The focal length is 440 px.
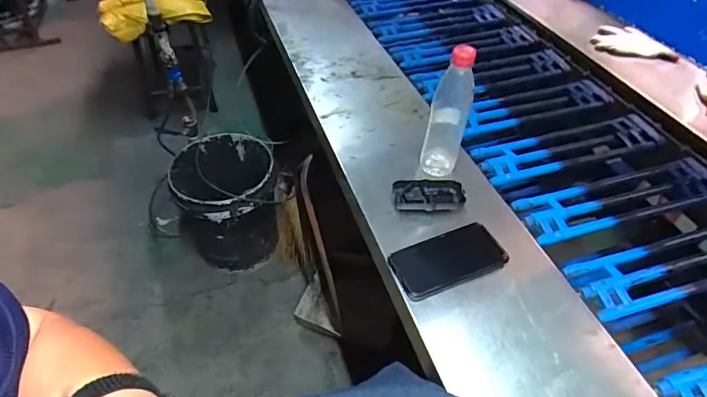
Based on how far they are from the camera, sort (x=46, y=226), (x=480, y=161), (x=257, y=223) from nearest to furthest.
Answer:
(x=480, y=161), (x=257, y=223), (x=46, y=226)

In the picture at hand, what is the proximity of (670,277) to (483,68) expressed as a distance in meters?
0.617

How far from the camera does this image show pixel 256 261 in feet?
4.716

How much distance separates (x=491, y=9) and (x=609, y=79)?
1.394ft

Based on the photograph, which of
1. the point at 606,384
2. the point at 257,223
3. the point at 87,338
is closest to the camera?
the point at 87,338

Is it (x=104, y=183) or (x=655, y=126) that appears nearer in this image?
(x=655, y=126)

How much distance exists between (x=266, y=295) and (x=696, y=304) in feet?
3.554

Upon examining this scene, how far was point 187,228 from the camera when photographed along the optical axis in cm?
152.7

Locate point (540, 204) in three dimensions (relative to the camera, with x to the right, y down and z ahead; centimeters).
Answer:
(33.1, 1.0, 80.4)

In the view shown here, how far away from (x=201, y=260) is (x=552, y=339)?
1.187 metres

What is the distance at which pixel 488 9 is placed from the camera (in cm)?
132.8

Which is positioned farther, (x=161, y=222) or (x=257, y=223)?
(x=161, y=222)

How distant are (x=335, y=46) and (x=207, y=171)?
641 mm

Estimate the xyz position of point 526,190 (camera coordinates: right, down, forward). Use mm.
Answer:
(315, -16, 820)

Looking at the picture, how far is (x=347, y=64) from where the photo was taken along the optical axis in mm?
1009

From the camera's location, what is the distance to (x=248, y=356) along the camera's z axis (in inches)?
50.46

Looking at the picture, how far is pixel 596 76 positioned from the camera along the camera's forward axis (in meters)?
1.098

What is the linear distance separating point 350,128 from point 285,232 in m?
0.719

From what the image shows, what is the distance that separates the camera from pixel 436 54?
1.167m

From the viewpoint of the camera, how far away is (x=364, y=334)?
1.261m

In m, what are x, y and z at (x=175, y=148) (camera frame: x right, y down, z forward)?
(-0.701, -0.196, 1.663)

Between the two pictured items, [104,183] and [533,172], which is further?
[104,183]

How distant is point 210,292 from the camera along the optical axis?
1.401 m
